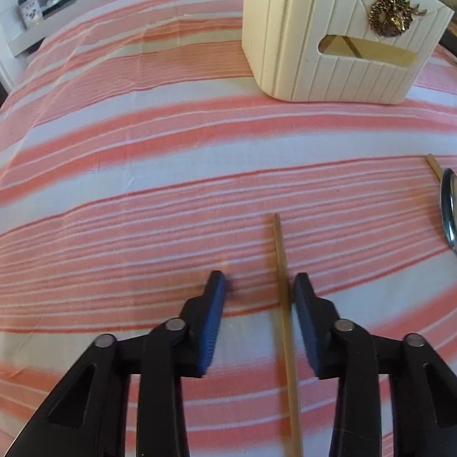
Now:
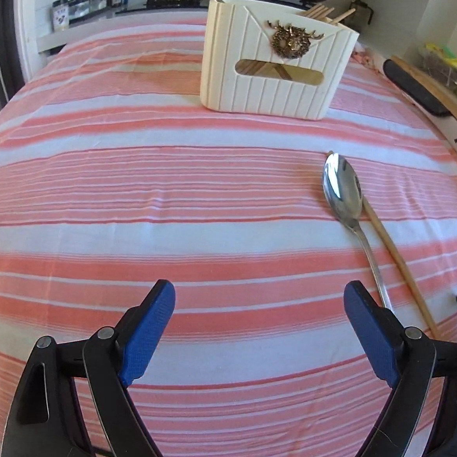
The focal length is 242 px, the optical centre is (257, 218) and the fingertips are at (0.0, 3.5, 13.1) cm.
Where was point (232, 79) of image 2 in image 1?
[314, 61]
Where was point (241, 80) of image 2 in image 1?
[325, 62]
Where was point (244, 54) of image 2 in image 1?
[332, 28]
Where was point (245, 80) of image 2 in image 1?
[330, 62]
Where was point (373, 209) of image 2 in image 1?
out of view
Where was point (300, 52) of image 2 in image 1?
[401, 30]
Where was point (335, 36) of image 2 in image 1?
[436, 13]
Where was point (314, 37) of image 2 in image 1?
[418, 13]
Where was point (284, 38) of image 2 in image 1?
[386, 10]
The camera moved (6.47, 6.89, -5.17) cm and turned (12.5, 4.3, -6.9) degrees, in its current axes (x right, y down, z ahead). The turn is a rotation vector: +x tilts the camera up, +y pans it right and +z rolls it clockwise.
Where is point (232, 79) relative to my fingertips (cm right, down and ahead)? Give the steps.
In image 1: (314, 61)
Lens distortion: too large to triangulate
Depth ~ 21.9 cm
Right of the camera ~ -2.6 cm
Down from the camera ~ -14.2 cm
From the fingertips = (right, down, depth) - fingertips = (-2.6, -14.2, 21.9) - (0.0, 3.5, 13.1) = (-2.6, -17.7, 8.8) cm
Is that point where the fingertips would close? no
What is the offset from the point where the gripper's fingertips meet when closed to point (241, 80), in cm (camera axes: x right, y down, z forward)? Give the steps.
In image 1: (325, 62)
Lens distortion: too large to triangulate
Depth ~ 22.0 cm
Right of the camera ~ -1.7 cm
Down from the camera ~ -14.2 cm
From the fingertips = (right, down, depth) - fingertips = (-1.7, -14.2, 22.0) - (0.0, 3.5, 13.1) = (-1.7, -17.7, 8.9) cm
Is that point where the fingertips would close? no
